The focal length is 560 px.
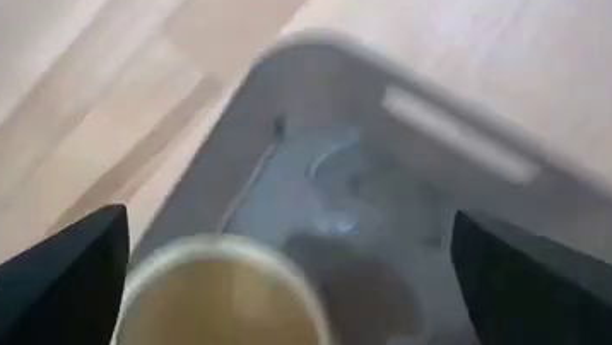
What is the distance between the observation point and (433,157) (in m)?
0.265

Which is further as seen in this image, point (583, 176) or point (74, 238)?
point (583, 176)

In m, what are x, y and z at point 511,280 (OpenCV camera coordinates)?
(0.031, 0.017, 0.092)

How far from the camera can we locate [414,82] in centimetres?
26.9

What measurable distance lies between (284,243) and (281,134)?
0.051 m

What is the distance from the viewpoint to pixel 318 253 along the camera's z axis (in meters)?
0.258

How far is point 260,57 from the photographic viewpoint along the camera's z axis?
269 millimetres

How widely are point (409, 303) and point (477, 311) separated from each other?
157mm

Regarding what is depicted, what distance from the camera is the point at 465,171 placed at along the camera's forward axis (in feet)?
0.867

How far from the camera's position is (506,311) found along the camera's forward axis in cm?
9.4

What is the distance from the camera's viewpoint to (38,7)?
271 mm

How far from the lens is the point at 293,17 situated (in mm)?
272

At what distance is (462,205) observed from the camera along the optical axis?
262mm

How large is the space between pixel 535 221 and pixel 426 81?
0.079 meters

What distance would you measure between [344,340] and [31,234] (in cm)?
15.6

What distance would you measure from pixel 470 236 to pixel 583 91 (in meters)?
0.198

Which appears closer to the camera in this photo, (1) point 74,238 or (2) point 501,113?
(1) point 74,238

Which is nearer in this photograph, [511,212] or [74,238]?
[74,238]

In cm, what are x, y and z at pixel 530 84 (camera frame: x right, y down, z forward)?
(10.2, -4.1, 27.0)

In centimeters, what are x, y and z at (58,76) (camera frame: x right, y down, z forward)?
(-12.7, -4.9, 26.7)

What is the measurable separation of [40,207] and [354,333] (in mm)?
160
